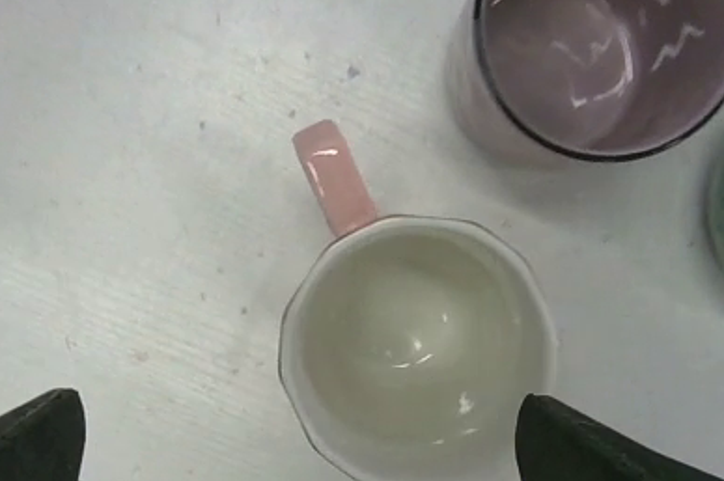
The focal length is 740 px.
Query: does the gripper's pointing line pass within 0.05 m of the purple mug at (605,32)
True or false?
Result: false
